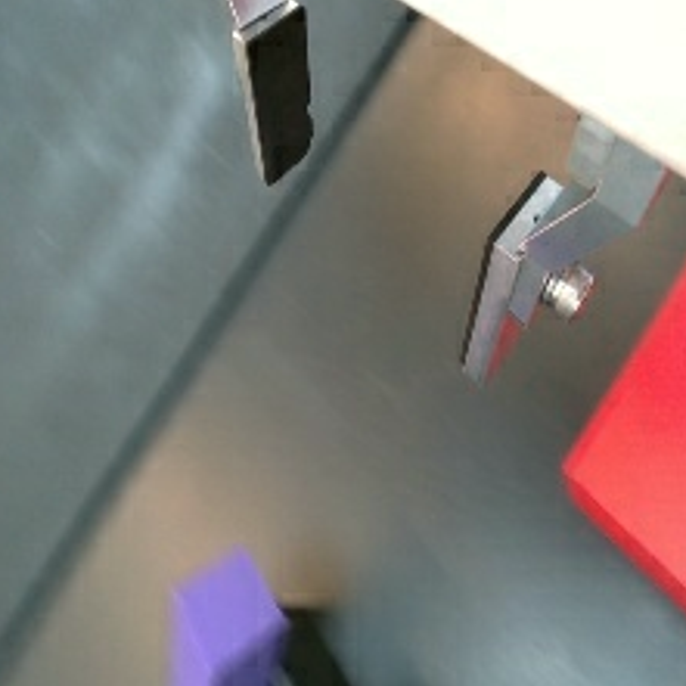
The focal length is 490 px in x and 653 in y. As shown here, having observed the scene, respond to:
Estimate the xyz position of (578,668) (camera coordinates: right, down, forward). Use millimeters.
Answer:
(97, 101, 196)

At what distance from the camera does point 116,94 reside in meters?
0.307

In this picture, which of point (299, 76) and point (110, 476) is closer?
point (299, 76)

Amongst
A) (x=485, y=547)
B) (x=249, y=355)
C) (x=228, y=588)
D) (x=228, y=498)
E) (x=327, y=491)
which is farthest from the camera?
(x=249, y=355)

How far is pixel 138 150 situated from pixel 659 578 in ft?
1.069

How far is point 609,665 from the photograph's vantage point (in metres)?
0.192

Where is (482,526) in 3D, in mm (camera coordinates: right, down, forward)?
(66, 65, 227)

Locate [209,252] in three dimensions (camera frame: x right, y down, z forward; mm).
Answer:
(-89, -45, 325)

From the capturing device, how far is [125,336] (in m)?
0.323

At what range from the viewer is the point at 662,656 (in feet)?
0.610

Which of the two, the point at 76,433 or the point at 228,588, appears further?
the point at 76,433

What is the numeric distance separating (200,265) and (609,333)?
245 mm

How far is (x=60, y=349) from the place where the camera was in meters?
0.318

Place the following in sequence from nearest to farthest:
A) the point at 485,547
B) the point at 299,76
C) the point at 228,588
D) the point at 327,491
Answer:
the point at 299,76, the point at 228,588, the point at 485,547, the point at 327,491

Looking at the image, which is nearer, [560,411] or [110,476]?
[560,411]

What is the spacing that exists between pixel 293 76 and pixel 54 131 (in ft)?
0.777

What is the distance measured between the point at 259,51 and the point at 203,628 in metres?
0.145

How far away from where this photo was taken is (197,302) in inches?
12.87

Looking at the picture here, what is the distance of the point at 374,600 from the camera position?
0.240 m

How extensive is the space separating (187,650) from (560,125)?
26.2cm

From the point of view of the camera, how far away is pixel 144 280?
0.321 metres

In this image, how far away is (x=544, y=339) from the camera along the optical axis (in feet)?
0.777

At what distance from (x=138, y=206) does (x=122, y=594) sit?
188 millimetres
